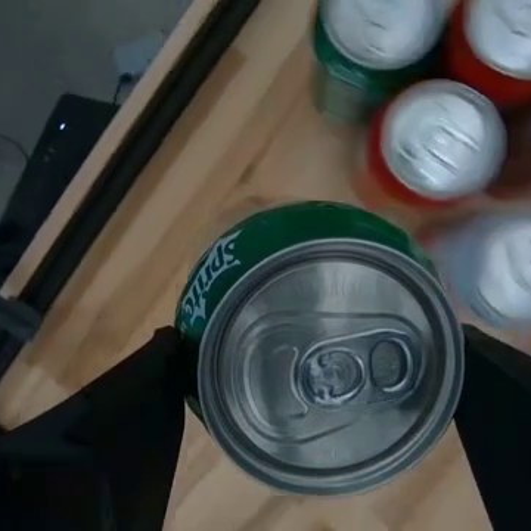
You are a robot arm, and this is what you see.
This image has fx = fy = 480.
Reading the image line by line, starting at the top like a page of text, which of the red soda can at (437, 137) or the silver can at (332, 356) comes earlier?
the red soda can

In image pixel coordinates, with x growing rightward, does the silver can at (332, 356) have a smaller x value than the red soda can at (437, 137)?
yes

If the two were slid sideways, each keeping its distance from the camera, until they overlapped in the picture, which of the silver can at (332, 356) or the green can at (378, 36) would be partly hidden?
the green can

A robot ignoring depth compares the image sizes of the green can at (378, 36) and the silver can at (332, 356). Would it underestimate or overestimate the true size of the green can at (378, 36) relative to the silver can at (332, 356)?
underestimate

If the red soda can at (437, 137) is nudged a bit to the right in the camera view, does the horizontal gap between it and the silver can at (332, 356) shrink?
no

